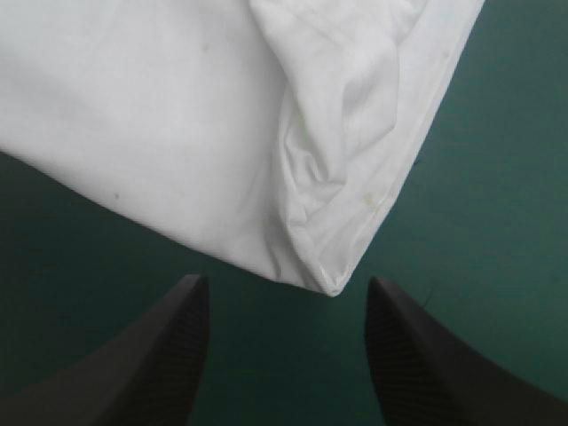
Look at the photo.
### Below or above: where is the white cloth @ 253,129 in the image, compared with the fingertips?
The white cloth @ 253,129 appears above the fingertips in the image.

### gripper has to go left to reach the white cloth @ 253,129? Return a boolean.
true

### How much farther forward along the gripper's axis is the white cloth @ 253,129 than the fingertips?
The axial distance from the jaws to the white cloth @ 253,129 is 9.9 centimeters.

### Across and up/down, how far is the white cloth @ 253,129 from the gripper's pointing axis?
To line the gripper up with the white cloth @ 253,129 in its own frame, it should move 1.6 centimeters to the left and 2.9 centimeters up.

